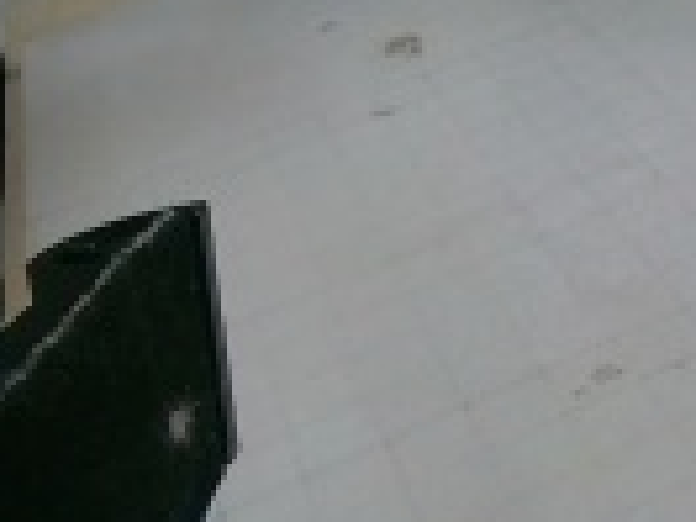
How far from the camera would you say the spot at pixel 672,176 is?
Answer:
About 380mm from the camera.
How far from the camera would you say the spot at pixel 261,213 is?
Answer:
About 440mm from the camera.
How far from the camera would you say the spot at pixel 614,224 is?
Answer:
About 371mm from the camera.
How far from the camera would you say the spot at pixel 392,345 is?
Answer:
About 357mm from the camera.
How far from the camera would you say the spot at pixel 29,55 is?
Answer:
About 629mm from the camera.
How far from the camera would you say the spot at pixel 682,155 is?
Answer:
About 389mm from the camera.
